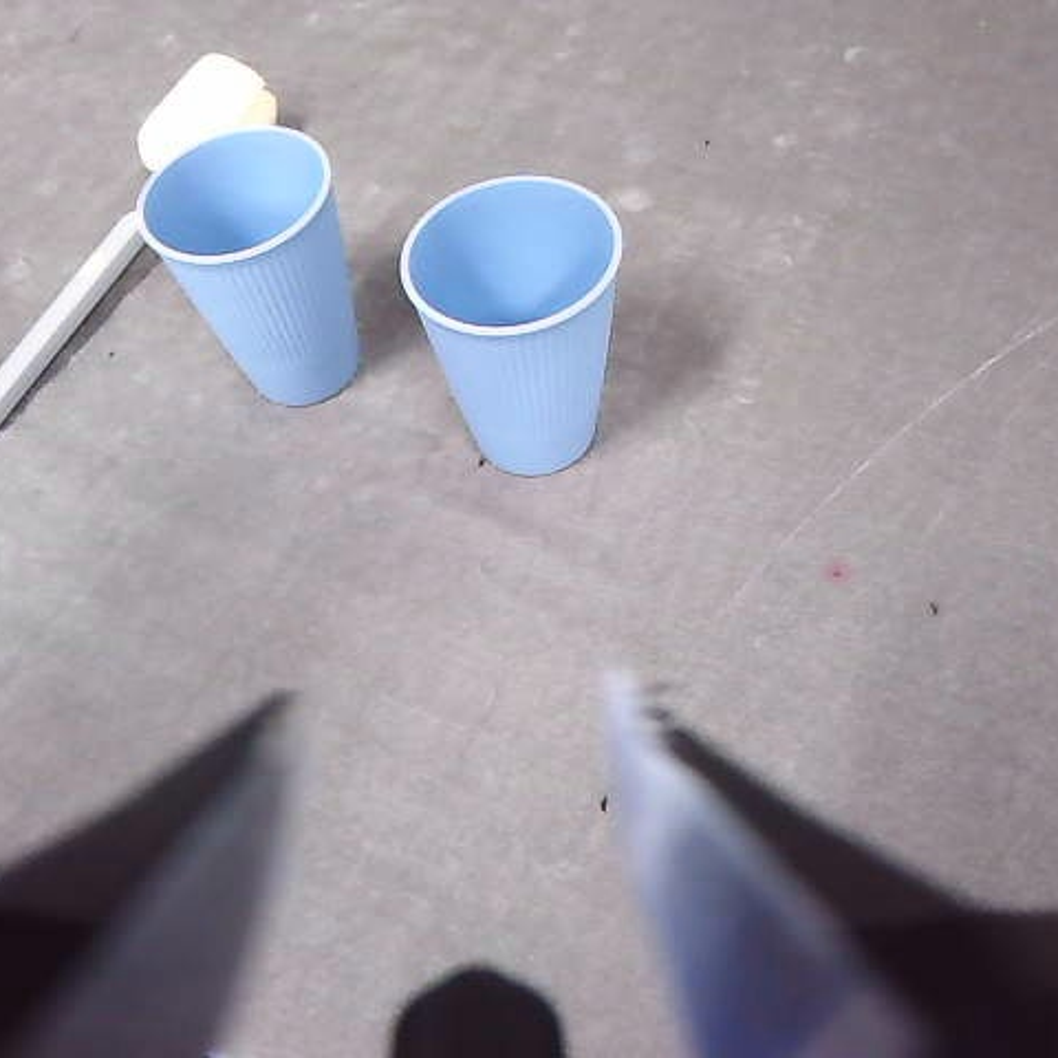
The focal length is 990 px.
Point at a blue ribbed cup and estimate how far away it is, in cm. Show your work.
Location: (236, 214)
Opposite edges: (224, 135), (270, 397)
Apparent span = √((270 − 224)² + (397 − 135)²) = 266 px
True span ≈ 11.7 cm
Distance from the camera = focal length × true span / apparent span = 990 × 11.7 / 266 = 43.5 cm
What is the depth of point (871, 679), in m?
0.371
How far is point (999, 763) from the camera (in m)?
0.349
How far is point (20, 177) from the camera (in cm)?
61.2
